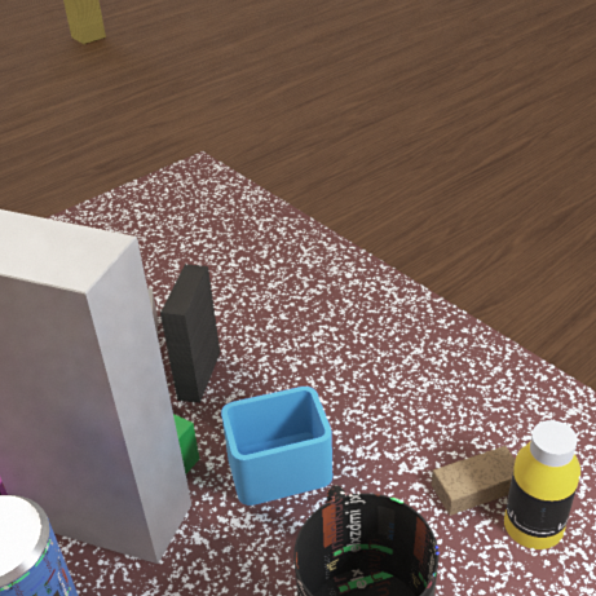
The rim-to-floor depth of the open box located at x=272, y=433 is 5.0 centimeters.
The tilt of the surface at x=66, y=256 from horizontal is 0°.
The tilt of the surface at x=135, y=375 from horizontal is 90°.
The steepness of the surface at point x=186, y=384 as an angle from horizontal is 90°.
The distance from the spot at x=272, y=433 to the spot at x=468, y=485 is 16.5 centimeters.
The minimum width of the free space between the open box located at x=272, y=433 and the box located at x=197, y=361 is 6.2 centimeters.
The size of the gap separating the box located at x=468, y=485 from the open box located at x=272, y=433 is 7.9 centimeters.
